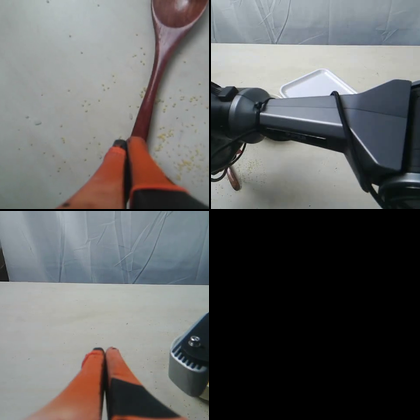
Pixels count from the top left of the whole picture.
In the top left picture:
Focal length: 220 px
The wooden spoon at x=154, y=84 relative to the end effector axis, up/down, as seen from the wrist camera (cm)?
up 2.6 centimetres
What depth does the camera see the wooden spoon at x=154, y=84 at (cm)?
16.1 centimetres
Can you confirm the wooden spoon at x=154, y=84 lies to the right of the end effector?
yes
